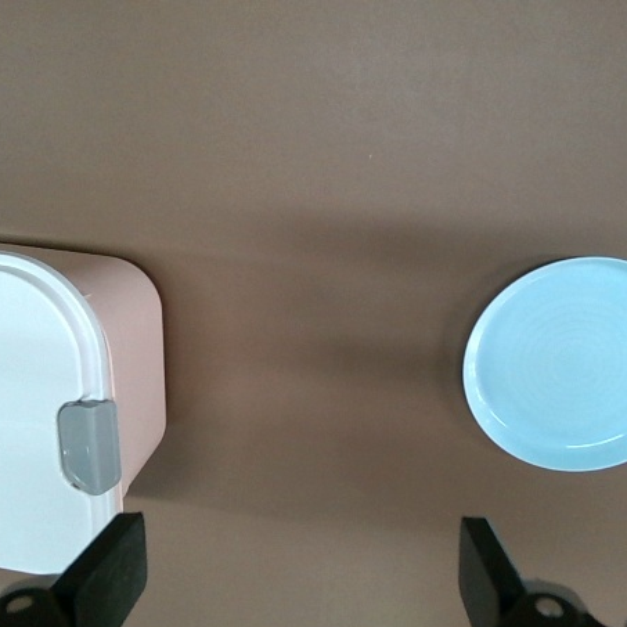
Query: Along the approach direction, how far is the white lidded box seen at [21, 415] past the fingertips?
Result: 18.7 cm
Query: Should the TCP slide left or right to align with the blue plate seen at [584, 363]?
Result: right
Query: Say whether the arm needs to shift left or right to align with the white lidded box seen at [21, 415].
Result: left
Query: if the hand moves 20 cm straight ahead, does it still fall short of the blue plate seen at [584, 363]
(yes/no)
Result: yes
